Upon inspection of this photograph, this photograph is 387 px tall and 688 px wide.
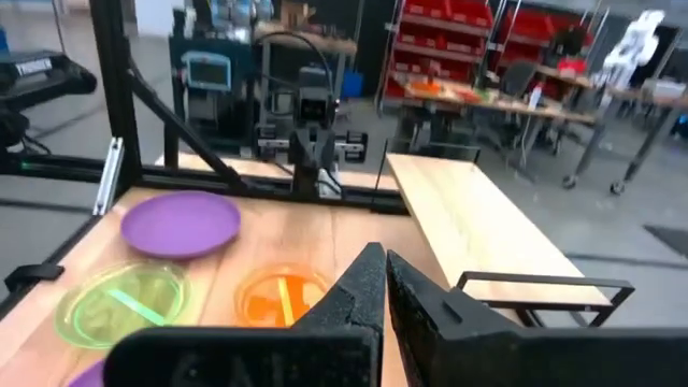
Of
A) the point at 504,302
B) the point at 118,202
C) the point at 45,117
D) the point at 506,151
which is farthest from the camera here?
the point at 506,151

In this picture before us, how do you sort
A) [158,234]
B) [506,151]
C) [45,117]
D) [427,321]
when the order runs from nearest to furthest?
[427,321] < [158,234] < [45,117] < [506,151]

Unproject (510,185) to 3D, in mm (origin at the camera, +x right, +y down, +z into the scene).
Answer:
(1511, -103, 3165)

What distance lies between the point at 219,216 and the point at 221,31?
227.2 cm

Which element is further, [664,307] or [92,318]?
[664,307]

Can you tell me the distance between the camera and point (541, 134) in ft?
12.36

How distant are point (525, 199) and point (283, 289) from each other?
291.3 centimetres

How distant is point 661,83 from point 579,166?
2.952 ft

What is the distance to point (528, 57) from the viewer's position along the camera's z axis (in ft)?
13.23

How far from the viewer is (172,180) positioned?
722 mm

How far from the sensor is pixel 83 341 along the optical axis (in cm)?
40.3

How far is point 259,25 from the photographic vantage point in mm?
2613

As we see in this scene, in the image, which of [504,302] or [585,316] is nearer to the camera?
[504,302]

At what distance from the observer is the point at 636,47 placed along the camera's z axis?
2.74 metres

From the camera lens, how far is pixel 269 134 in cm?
55.6

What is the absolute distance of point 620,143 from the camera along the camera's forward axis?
368.2cm

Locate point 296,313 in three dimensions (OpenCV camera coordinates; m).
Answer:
(-0.068, 0.164, 0.490)

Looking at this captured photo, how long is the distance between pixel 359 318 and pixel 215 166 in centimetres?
69.9

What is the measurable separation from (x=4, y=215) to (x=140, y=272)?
1.84 metres

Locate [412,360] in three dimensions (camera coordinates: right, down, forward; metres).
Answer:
(0.015, 0.036, 0.076)

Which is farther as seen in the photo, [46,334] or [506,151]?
[506,151]

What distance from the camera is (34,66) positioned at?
70.5 cm

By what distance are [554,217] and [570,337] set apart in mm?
3171
